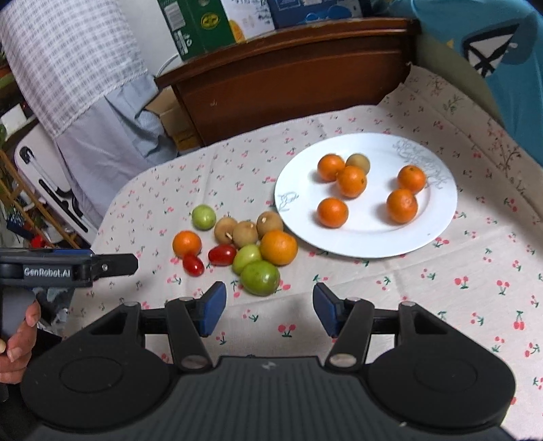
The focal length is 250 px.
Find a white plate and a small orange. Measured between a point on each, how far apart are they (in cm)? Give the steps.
White plate: pixel (368, 234), depth ≈ 22.0 cm
Small orange: pixel (332, 212), depth ≈ 22.4 cm
Difference across the image ≈ 4.0 cm
Depth difference = 22.4 − 22.0 = 0.4 cm
Total distance = √(difference across the image² + depth difference²) = √(4.0² + 0.4²) = 4.0 cm
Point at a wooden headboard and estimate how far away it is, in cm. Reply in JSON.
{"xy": [302, 71], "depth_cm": 37.9}
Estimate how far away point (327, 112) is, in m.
0.434
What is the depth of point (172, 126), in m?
0.620
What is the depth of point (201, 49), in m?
0.353
